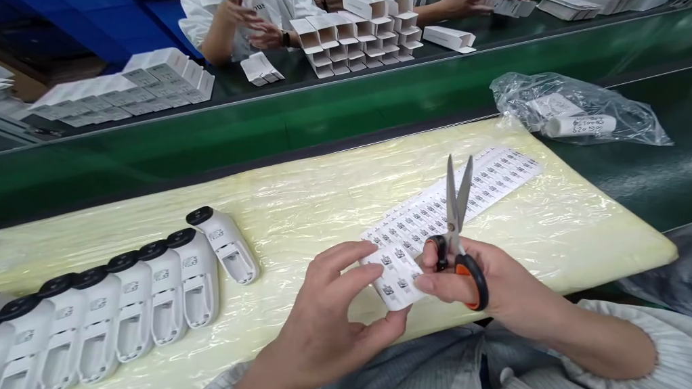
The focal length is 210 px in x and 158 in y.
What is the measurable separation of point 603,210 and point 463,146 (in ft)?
0.741

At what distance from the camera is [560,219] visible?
0.238 metres

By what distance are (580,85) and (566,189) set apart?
22.3 cm

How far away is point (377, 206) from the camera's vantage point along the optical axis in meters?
0.315

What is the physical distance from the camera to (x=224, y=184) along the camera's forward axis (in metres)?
0.395

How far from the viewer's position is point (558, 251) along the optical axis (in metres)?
0.222

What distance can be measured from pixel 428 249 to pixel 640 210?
344 millimetres

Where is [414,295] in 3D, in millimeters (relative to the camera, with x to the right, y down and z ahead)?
(58, 111, 173)

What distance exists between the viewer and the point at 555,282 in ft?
0.699

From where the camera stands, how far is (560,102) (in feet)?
1.082

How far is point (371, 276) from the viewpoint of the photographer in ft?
0.465

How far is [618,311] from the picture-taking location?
156 millimetres

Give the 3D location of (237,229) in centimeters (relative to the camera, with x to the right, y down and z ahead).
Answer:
(-15.3, 6.6, 34.4)

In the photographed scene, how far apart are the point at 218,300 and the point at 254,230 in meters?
0.113

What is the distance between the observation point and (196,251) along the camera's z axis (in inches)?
12.55

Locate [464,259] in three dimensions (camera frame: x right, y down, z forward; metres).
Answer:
(0.090, 0.065, 0.149)

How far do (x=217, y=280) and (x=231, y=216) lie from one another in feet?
0.376

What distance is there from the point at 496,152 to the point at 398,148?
0.164 meters

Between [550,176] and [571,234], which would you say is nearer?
[571,234]
